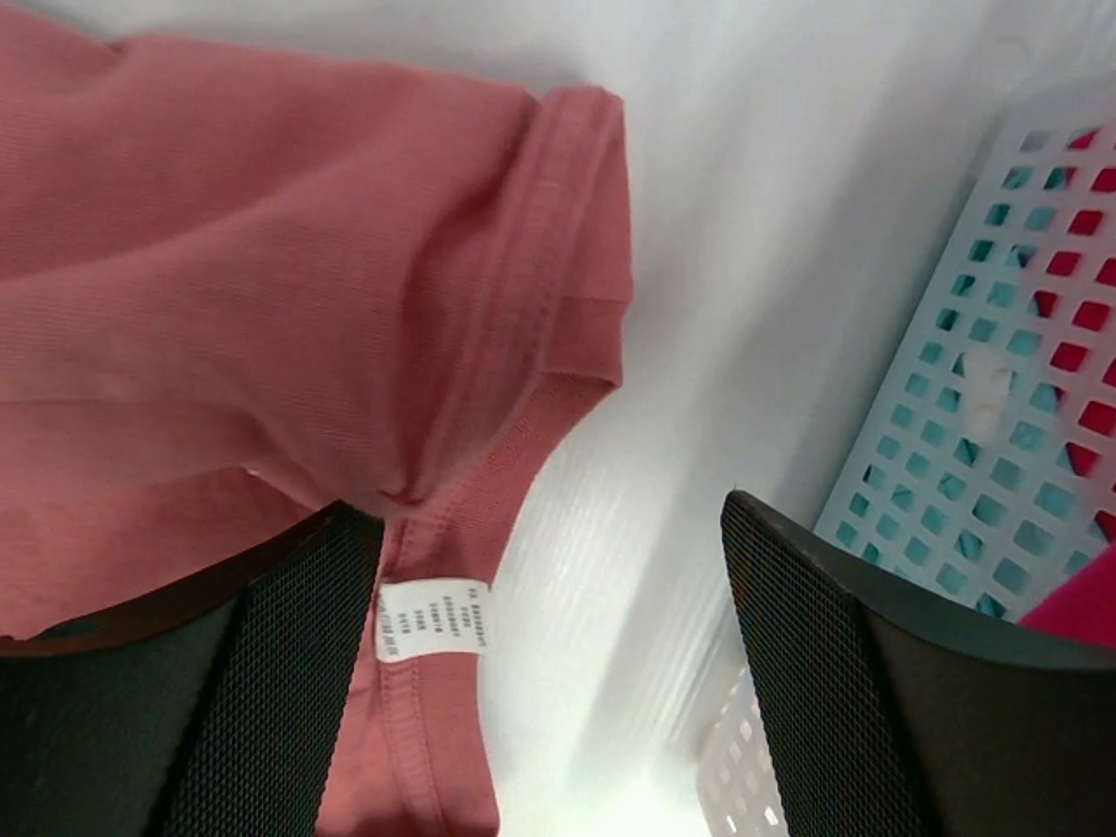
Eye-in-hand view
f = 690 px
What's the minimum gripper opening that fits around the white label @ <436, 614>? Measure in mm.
28
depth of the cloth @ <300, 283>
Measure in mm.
109
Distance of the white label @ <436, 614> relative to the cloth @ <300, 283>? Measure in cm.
9.9
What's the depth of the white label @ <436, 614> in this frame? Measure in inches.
6.9
